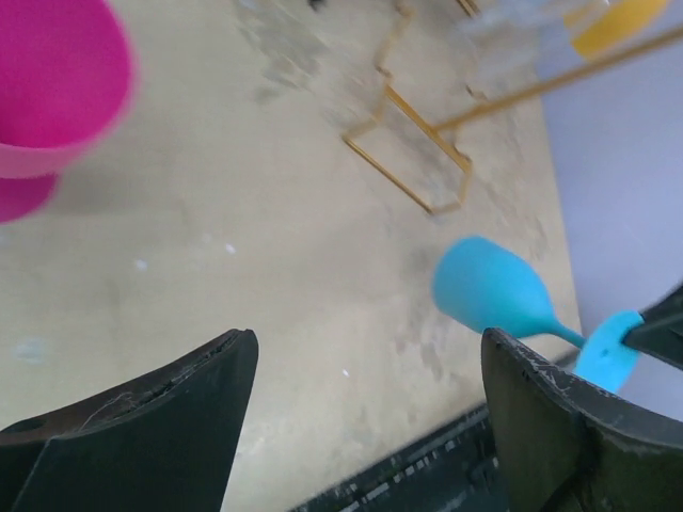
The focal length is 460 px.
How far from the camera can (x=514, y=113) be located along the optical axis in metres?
0.724

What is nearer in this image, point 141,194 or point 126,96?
point 126,96

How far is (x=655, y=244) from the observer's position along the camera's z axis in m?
0.690

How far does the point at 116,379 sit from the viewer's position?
0.334 meters

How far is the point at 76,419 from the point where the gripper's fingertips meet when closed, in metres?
0.086

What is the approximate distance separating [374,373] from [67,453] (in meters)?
0.426

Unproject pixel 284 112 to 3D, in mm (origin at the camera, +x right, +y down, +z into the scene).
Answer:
(-54, -138, 450)

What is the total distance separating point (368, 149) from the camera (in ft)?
1.679

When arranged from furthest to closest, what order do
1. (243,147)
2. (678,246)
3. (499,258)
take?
(678,246)
(243,147)
(499,258)

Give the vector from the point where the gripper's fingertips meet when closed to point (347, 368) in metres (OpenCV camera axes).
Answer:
(-0.002, 0.085, 0.307)

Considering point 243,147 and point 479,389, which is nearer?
point 243,147

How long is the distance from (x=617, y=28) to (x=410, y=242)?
0.309 m

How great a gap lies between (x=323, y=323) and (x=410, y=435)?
16.8 cm

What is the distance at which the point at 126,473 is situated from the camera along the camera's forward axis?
78 mm

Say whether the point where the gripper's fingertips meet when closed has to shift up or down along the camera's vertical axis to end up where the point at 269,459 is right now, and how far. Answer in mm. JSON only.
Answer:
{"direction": "down", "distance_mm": 146}

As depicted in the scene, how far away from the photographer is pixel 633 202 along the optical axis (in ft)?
2.330

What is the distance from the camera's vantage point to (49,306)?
0.317m

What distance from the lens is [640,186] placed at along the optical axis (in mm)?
700

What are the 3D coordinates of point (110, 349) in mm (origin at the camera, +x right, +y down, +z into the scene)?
(-159, 65, 334)

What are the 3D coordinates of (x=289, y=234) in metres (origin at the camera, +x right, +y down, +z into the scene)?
(-0.047, -0.020, 0.435)

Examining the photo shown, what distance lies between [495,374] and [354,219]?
0.371m

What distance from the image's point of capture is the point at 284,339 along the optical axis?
41.7 cm

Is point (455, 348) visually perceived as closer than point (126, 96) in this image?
No

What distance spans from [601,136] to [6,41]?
0.795 metres

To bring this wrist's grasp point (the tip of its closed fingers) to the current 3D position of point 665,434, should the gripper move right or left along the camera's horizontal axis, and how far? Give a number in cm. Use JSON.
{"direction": "right", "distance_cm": 3.7}

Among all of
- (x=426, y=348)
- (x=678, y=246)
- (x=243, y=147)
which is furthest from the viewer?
(x=678, y=246)

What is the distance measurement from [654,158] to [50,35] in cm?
78.2
